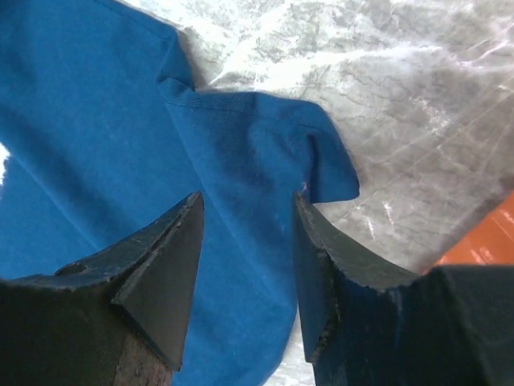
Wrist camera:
distance camera the cloth at (x=72, y=76)
(Unit: millimeters) A rough figure will do. Answer in JSON.
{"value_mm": 218}
Is the cloth at (x=72, y=76) right of the gripper or left of it? Answer in JSON.
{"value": "left"}
